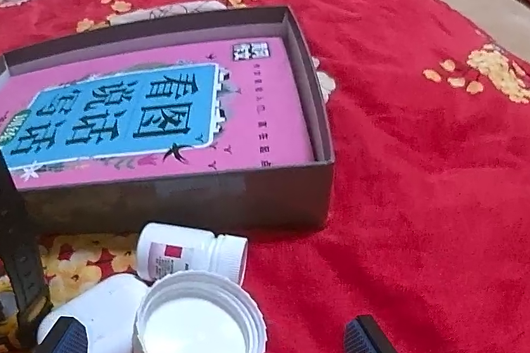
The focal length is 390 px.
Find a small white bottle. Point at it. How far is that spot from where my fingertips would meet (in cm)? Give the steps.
Where the fingertips would meet: at (221, 324), depth ≈ 12.9 cm
Small white bottle: at (191, 255), depth ≈ 16.3 cm
Forward = object depth − fingertip depth = 16.3 − 12.9 = 3.4 cm
Right of the fingertips ≈ -1.2 cm
Down from the fingertips ≈ -2.1 cm
Total distance = √(forward² + right² + down²) = √(3.4² + (-1.2)² + (-2.1)²) = 4.2 cm
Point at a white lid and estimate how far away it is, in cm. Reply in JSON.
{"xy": [198, 335], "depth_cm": 14.5}
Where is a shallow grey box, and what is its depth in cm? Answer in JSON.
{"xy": [161, 203], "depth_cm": 18.2}
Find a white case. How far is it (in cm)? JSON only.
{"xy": [98, 330], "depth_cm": 15.2}
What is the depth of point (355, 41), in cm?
31.6
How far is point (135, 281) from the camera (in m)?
0.169
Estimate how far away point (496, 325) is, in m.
0.133
